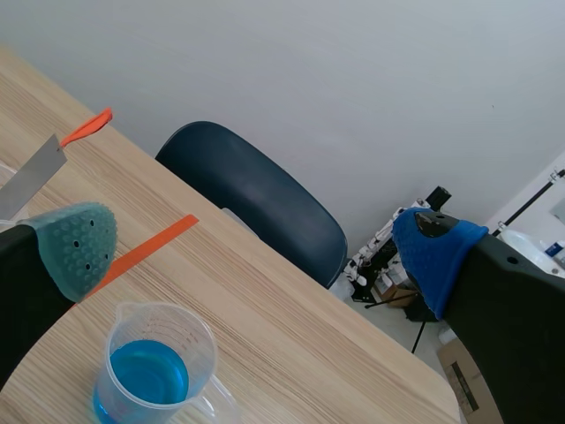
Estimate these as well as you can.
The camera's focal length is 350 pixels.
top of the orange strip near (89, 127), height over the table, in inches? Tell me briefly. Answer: Its top is 7.3 in up.
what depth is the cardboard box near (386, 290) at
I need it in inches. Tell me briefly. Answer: The camera is 81.5 in from the cardboard box near (386, 290).
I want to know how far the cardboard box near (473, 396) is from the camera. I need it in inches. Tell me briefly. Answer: It's about 68.4 in away.
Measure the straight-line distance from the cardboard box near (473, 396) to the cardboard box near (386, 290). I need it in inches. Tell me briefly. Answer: Roughly 26.6 in in a straight line.
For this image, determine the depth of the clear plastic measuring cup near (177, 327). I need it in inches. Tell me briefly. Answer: About 12.9 in from the camera.
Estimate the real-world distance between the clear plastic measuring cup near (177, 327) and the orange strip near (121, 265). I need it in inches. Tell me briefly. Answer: Approximately 5.8 in.
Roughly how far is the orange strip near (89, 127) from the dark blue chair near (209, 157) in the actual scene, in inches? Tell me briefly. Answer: About 15.5 in apart.
